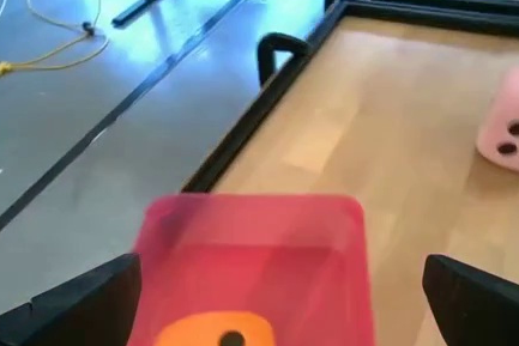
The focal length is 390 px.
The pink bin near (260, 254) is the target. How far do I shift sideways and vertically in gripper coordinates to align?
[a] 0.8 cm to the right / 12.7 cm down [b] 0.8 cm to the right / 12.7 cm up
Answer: a
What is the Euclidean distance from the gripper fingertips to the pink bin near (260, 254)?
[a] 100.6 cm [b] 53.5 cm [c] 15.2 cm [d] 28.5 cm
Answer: d
